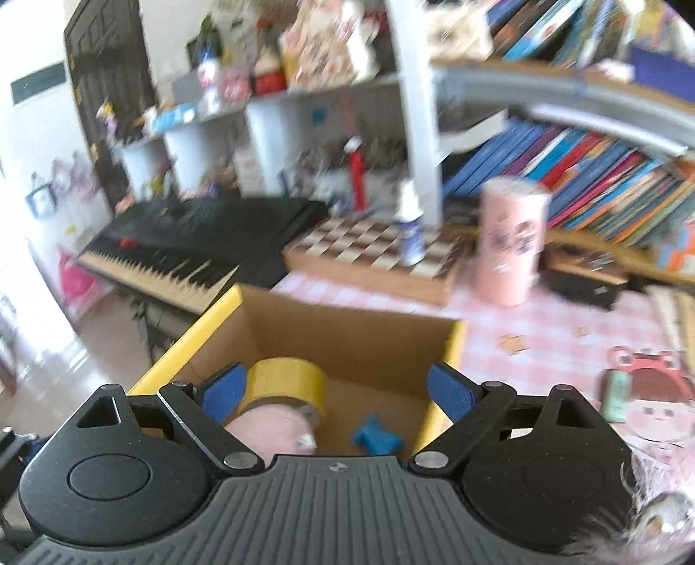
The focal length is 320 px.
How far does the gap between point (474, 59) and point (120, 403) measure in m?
0.515

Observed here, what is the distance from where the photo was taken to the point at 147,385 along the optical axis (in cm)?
24.1

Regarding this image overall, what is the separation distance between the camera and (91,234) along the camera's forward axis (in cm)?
183.8

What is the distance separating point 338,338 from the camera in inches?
12.12

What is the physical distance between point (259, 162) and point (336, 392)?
59.7cm

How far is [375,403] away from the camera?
12.69 inches

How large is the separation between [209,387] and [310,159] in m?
0.759

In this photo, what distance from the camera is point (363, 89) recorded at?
2.309 ft

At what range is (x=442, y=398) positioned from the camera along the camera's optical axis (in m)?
0.111

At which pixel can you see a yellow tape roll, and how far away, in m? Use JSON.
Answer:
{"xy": [289, 378], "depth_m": 0.264}

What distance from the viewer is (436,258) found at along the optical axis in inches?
17.57

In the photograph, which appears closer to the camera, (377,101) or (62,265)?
(377,101)

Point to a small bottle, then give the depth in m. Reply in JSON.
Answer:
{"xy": [411, 230], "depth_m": 0.414}

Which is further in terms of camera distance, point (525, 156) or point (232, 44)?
point (232, 44)

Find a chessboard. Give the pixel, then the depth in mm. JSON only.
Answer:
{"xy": [382, 252], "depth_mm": 482}

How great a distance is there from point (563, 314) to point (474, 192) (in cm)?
26.8

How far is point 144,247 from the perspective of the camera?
76.4 cm

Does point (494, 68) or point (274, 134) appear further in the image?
point (274, 134)

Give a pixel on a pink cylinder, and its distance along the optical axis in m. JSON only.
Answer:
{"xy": [511, 244], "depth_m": 0.351}

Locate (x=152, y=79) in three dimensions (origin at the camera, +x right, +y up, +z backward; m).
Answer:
(-0.791, 0.909, -1.027)

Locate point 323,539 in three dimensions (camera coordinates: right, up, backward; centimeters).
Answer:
(-0.2, -3.6, -3.7)
